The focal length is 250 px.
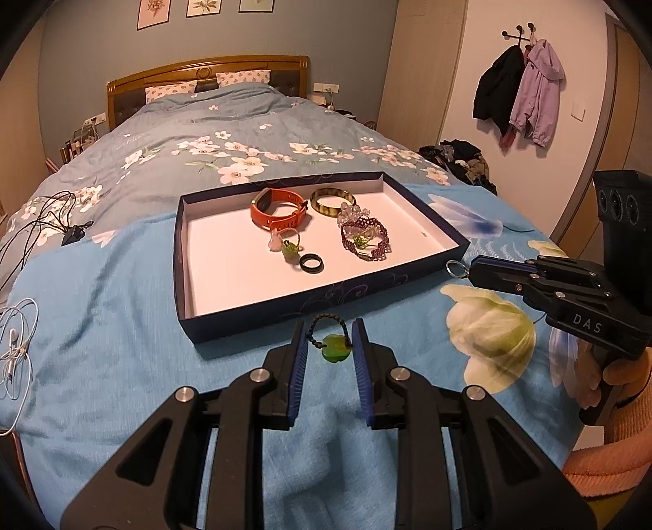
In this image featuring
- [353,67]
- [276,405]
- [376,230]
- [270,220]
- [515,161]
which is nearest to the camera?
[276,405]

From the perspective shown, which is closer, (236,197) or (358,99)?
(236,197)

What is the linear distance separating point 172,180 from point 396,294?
491mm

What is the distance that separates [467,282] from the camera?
25.4 centimetres

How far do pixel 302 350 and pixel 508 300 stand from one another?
261 millimetres

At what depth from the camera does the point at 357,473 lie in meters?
0.11

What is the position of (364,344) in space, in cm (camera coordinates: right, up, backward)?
(1.5, -3.3, -9.9)

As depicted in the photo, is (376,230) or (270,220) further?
(376,230)

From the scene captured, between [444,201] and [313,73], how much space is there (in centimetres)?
219.9

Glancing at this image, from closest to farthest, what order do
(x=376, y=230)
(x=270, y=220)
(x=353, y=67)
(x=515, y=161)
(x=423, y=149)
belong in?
(x=270, y=220)
(x=376, y=230)
(x=515, y=161)
(x=423, y=149)
(x=353, y=67)

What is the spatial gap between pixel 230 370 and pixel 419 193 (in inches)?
15.33

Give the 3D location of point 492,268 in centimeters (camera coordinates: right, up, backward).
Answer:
(11.4, -0.3, -14.7)

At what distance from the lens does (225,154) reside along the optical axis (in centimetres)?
56.3

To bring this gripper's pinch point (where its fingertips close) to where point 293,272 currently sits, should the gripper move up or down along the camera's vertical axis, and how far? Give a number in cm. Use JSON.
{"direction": "up", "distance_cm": 2.6}

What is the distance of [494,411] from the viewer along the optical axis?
5.3 centimetres

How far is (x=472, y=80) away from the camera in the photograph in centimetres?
124.8

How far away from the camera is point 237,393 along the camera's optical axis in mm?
69

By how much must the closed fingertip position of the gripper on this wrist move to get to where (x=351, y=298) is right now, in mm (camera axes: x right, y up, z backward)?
(20, 5, -83)

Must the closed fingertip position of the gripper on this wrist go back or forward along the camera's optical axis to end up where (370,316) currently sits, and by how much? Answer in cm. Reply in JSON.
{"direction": "forward", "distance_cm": 7.7}

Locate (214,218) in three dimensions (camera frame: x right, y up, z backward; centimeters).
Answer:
(-14.0, 5.5, -28.1)

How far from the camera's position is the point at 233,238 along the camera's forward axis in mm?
258

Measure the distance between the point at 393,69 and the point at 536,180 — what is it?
1.76 meters

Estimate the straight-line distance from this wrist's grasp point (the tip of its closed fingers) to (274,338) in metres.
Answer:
0.07

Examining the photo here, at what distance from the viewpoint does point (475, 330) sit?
205 mm

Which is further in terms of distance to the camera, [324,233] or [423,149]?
[423,149]

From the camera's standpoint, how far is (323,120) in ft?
3.83

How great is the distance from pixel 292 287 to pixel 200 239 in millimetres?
122
